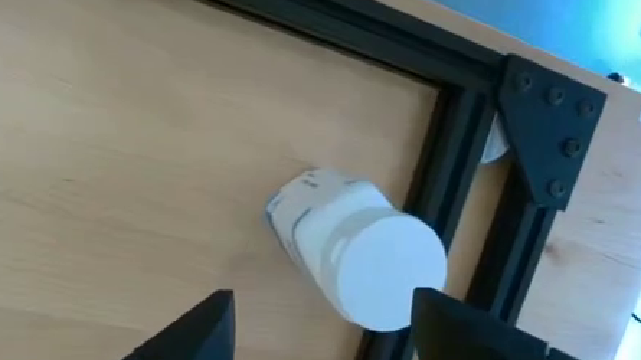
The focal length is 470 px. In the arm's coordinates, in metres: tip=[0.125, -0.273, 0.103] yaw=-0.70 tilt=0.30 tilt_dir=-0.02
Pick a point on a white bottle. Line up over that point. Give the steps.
White bottle: at (370, 254)
Spot straight below the gripper: (245, 231)
Error right in the picture ≈ 0.027 m
Error up in the picture ≈ 0.005 m, after correcting for the viewing angle (in raw pixels, the point is below the landing spot)
Picture right, in the arm's axes = (cos(yaw), sin(yaw)) = (cos(-0.70), sin(-0.70)) = (0.765, -0.644)
Picture up, in the arm's axes = (-sin(yaw), cos(yaw)) = (0.644, 0.765)
Move = error right * picture right + error up * picture up = 0.027 * (0.765, -0.644) + 0.005 * (0.644, 0.765) = (0.024, -0.014) m
Goal = tip + move = (0.125, -0.273) + (0.024, -0.014) = (0.149, -0.287) m
Length of the move = sqrt(0.024^2 + (-0.014)^2) = 0.028 m
Lined up to begin with (within 0.02 m)? 0.028 >= 0.02, so no
